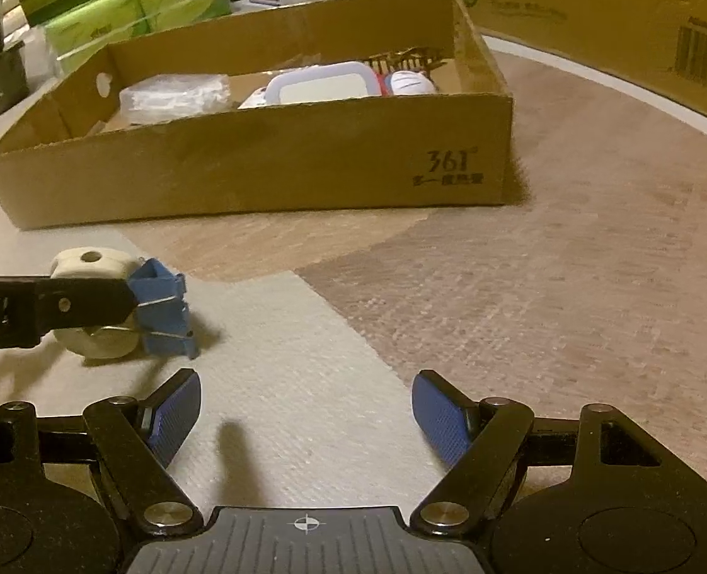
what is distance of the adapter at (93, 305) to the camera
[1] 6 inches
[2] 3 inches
[1]
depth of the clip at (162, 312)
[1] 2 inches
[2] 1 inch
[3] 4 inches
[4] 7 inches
[4]
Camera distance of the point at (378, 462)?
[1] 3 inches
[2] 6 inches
[2]
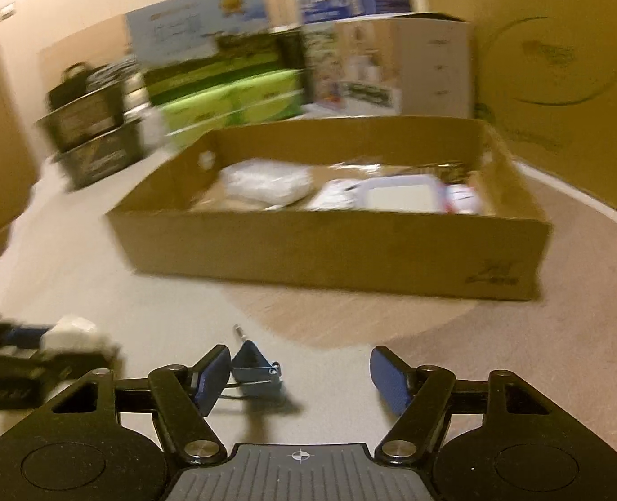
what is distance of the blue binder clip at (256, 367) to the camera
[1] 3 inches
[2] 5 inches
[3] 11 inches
[2]
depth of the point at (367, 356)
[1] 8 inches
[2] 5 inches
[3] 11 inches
[1]
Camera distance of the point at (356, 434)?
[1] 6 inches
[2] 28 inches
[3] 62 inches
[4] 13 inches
[1]
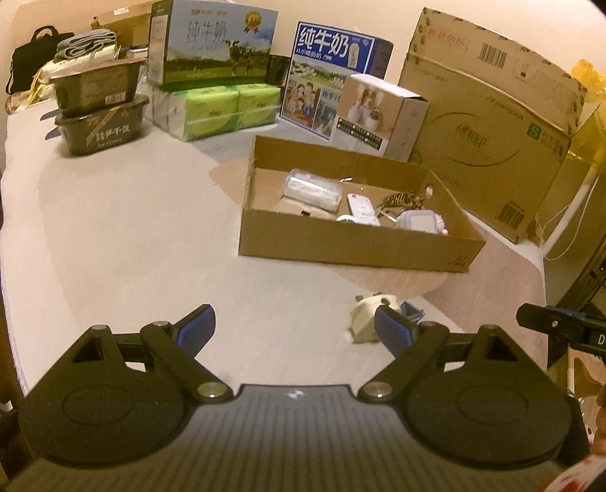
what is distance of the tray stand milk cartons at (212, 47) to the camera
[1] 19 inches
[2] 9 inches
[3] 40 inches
[1]
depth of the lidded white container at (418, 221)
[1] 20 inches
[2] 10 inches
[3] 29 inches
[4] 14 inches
[4]
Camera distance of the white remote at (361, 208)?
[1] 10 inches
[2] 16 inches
[2]
